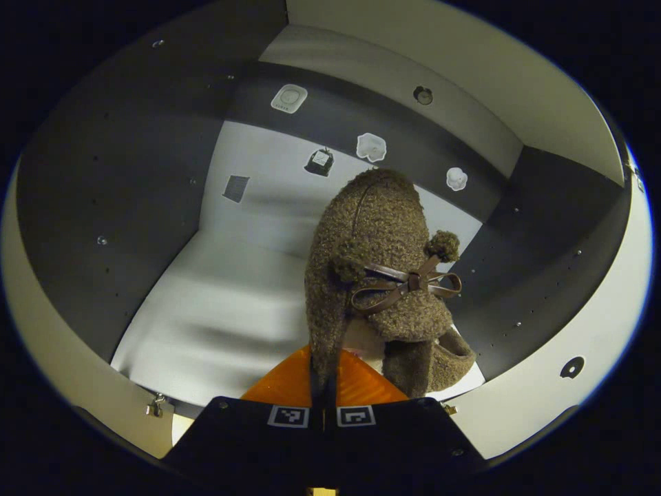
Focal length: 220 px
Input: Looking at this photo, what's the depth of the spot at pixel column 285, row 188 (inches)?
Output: 12.1 in
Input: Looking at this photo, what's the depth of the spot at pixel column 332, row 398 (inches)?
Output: 2.9 in
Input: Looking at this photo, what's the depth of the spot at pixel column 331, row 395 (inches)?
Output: 3.0 in
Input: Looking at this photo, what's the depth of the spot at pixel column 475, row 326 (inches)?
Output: 13.2 in
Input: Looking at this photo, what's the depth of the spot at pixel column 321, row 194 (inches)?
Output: 12.7 in
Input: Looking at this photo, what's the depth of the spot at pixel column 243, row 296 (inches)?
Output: 10.4 in
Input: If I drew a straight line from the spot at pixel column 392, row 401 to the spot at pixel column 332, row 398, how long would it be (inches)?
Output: 1.0 in
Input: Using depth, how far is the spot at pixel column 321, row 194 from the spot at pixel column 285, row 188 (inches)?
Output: 2.2 in
